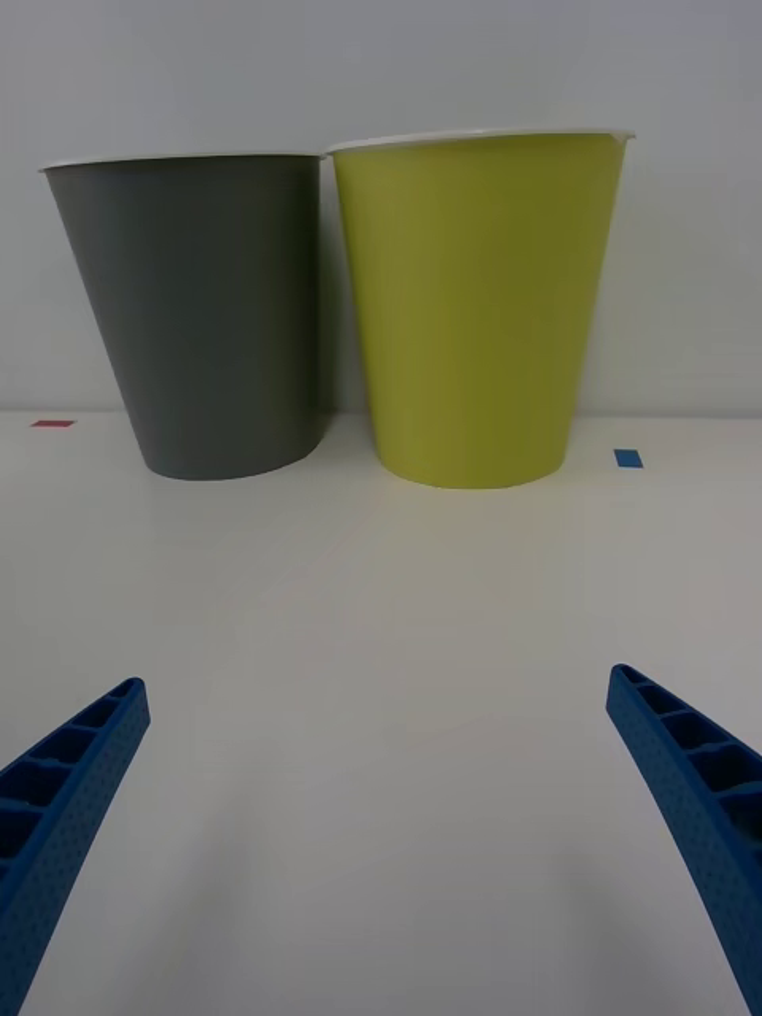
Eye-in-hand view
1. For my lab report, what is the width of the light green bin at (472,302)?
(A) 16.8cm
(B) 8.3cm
A
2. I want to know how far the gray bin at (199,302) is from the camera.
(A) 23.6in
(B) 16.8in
B
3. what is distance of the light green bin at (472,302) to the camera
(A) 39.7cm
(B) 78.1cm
A
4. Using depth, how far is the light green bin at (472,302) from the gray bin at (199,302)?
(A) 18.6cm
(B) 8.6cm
A
